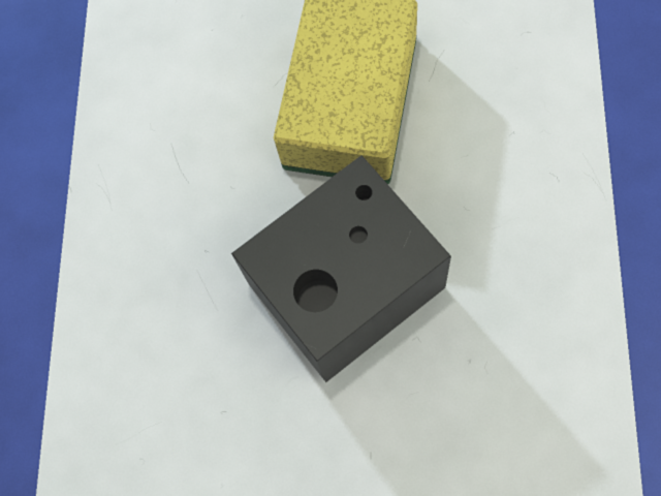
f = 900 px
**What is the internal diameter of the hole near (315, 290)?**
2 centimetres

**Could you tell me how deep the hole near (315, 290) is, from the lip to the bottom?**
2 centimetres

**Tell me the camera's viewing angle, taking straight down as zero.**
19 degrees

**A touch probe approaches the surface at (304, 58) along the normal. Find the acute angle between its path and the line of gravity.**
0 degrees

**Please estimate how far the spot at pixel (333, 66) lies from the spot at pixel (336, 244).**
10 centimetres

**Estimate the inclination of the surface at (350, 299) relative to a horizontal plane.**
0 degrees

